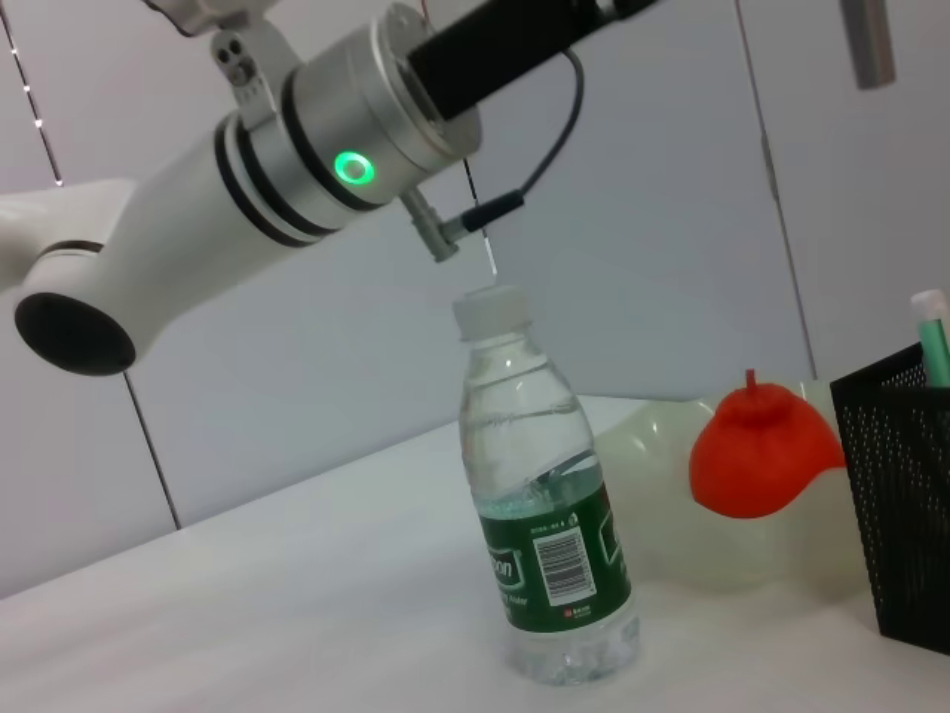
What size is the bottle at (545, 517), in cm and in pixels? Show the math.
Physical size ~ 17.5 cm
Edges: (490, 289), (585, 680)
Apparent size = sqrt((585 - 490)**2 + (680 - 289)**2) = 402 px
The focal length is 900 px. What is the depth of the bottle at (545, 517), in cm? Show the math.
Distance from the camera = focal length * physical size / apparent size = 900 * 17.5 / 402 = 39.2 cm
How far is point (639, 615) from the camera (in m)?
0.44
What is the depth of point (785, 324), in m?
0.70
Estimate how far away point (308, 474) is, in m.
0.91
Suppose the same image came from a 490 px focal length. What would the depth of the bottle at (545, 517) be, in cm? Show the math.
Distance from the camera = focal length * physical size / apparent size = 490 * 17.5 / 402 = 21.3 cm
